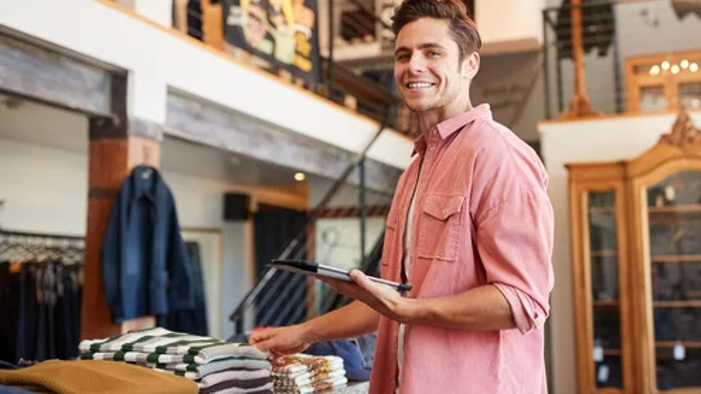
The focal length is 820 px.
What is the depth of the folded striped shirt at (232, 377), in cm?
178.2
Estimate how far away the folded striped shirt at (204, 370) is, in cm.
170.9
